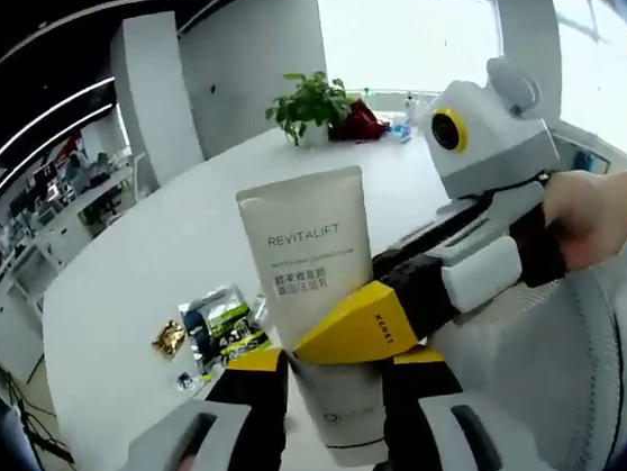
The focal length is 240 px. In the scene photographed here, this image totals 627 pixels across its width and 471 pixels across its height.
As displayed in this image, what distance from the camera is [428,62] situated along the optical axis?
1.602 m

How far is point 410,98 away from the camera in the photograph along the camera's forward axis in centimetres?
125.6

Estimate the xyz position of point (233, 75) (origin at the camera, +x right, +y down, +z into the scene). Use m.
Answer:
(-1.094, -2.110, 2.521)

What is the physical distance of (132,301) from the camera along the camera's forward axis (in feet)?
1.318

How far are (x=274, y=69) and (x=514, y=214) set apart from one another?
298.0 cm

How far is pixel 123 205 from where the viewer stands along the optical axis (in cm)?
237.4

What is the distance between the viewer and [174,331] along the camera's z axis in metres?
0.334

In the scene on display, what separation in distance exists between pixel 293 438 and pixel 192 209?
698mm

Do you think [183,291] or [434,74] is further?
[434,74]

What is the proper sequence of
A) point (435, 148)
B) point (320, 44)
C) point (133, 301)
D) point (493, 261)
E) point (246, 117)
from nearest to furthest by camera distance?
point (493, 261)
point (435, 148)
point (133, 301)
point (320, 44)
point (246, 117)

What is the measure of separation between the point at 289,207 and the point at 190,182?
102.9 cm

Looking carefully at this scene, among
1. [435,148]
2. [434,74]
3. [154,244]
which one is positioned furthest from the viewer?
[434,74]

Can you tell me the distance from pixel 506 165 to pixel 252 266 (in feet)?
1.396

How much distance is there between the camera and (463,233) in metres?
0.086

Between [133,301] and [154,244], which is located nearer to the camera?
[133,301]

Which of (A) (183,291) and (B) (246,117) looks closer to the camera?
(A) (183,291)

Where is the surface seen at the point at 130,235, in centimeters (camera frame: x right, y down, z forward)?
(-64.2, 0.1, 65.6)

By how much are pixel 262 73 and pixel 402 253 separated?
10.020ft

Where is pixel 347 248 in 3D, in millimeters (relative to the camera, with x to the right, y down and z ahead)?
(13, 5, 91)

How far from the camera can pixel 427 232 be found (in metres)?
0.126

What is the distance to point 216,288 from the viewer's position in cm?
40.8

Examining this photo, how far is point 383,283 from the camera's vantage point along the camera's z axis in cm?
8.8

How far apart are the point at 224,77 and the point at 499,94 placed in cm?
352.8
